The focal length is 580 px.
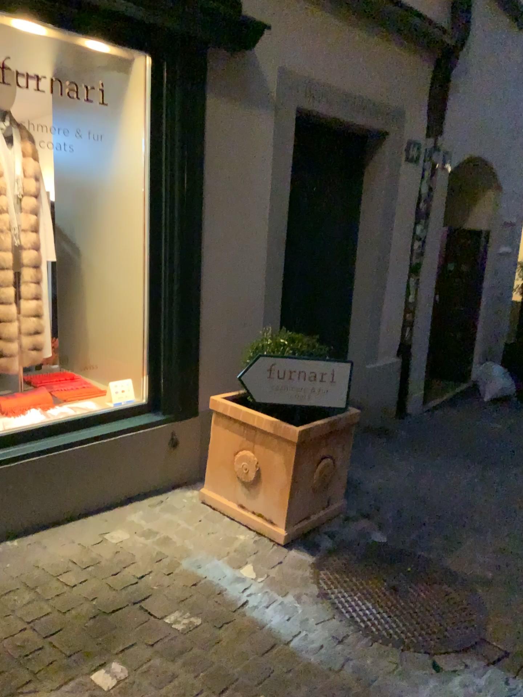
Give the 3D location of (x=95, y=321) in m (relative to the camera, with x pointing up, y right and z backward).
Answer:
(0.12, -1.00, -3.51)

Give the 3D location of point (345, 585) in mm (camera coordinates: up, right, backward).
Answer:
(-1020, 356, -2412)

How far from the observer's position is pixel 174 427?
311 cm

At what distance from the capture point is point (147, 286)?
2.93 m

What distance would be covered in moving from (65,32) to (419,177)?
119 inches

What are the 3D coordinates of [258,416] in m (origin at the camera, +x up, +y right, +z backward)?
(-0.35, -0.01, -2.68)

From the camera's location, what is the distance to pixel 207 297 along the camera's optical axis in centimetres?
317

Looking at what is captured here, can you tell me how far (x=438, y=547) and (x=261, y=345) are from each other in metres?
1.30

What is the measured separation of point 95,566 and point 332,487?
3.89 ft

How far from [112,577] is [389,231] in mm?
3306

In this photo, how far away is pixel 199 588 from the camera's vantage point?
2.24 m

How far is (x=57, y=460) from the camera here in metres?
2.60

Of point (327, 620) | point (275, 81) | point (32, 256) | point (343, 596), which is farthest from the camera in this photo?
point (275, 81)

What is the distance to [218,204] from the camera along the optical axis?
10.2 ft

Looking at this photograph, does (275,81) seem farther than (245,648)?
Yes

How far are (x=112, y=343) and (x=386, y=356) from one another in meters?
2.28

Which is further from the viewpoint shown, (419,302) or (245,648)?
(419,302)

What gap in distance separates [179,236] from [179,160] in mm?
371

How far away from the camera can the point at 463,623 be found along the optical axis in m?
2.24

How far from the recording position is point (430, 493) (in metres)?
3.47

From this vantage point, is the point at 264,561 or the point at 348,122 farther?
the point at 348,122

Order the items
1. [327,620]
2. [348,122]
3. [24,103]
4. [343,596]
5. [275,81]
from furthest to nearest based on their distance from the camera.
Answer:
[348,122], [275,81], [24,103], [343,596], [327,620]

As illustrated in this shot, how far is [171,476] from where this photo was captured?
3.14 m
